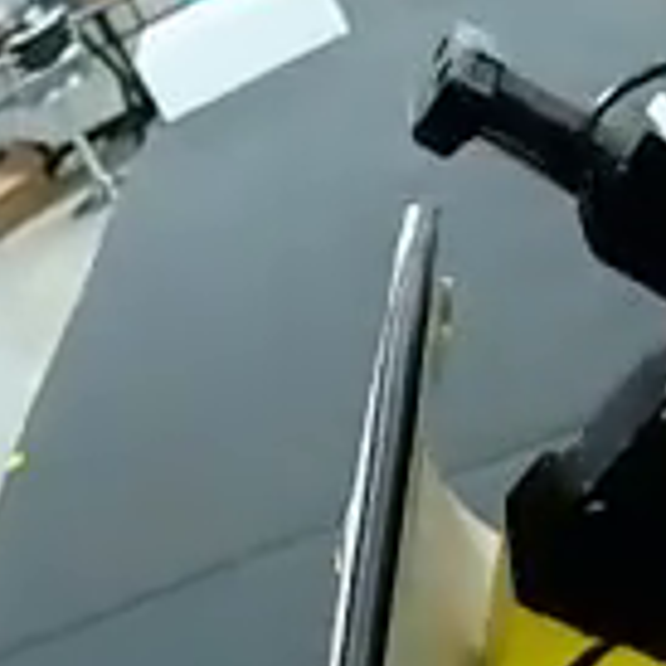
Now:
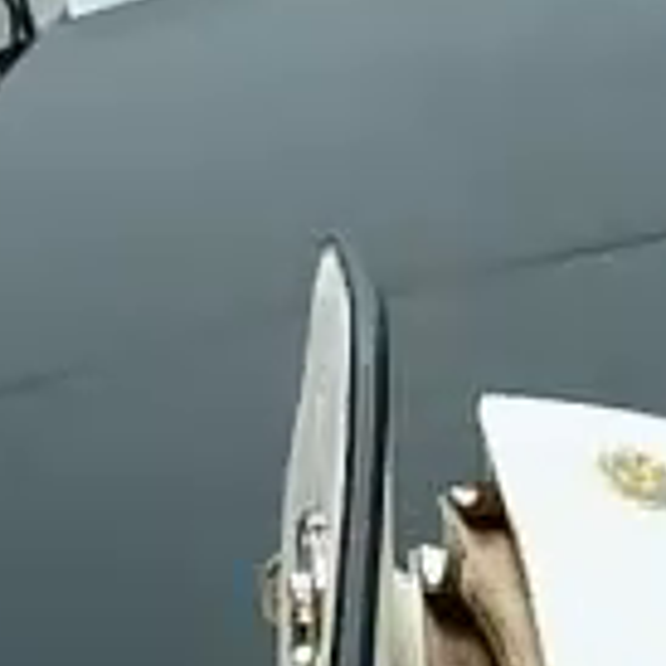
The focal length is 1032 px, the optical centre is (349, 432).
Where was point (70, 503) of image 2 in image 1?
out of view
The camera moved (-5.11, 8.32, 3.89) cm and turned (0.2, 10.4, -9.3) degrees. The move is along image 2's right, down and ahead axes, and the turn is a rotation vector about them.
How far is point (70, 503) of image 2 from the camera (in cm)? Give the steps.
Match in image 1: out of view, so can't triangulate
Depth by eye ~ 40.6 cm
